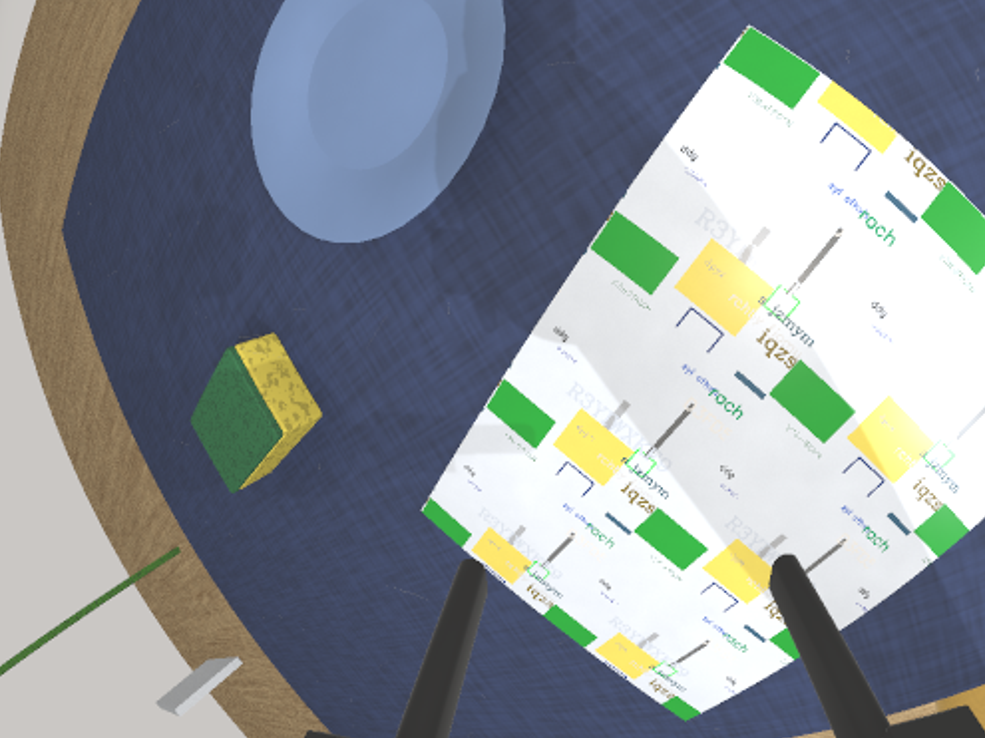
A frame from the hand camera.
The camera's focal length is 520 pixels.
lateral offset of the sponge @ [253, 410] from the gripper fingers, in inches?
8 inches to the left, roughly.
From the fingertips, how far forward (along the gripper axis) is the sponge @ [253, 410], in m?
Around 0.15 meters to go.
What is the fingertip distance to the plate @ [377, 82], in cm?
Around 25 centimeters to the plate @ [377, 82].
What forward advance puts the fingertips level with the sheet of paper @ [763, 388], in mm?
Something like 93 millimeters.
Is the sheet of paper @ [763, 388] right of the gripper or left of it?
Right!
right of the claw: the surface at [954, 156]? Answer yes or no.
Yes
